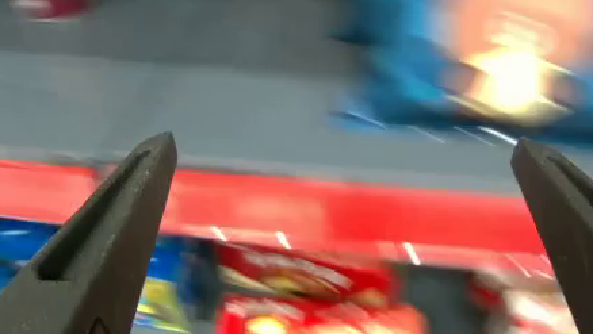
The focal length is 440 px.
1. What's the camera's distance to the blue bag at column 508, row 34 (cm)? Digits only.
25.3
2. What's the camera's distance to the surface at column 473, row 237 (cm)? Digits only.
28.4
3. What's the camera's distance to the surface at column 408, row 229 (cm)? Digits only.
28.6
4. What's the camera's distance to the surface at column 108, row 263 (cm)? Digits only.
8.4
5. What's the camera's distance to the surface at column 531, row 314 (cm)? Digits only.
49.1
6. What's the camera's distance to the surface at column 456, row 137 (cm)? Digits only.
30.4
